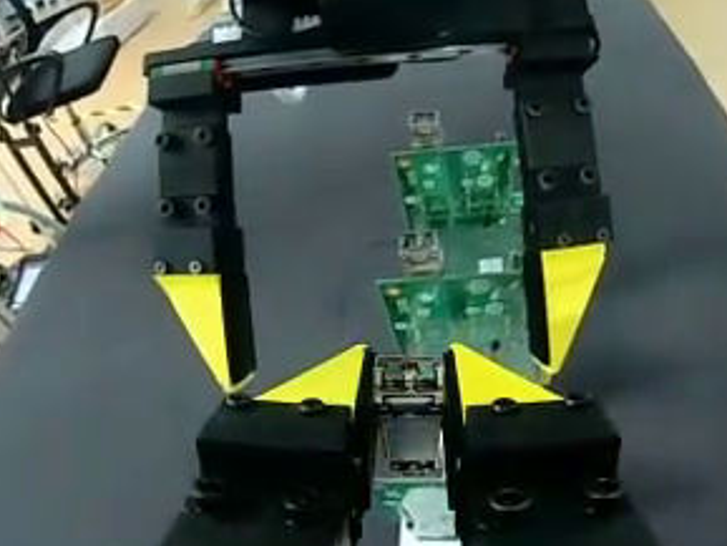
- Relative to the camera, is the spot at pixel (96, 313) farther off than the module at (406, 444)?
- yes
- Is the spot at pixel (723, 157) located more distant from the camera compared to the spot at pixel (6, 345)?
- no
- Estimate the distance from the camera to the spot at pixel (371, 240).
- About 42.2 centimeters.
- How far is the spot at pixel (313, 225) from me, looking through this camera?
- About 44.6 centimeters.
- Tell me the distance between the camera and the spot at pixel (96, 358).
- I'd estimate 40.7 centimeters.
- Find the depth of the spot at pixel (116, 358).
- 40.2 centimeters, roughly.
- How far does the module at (406, 444) sit from the spot at pixel (116, 358)?
- roughly 35.1 centimeters
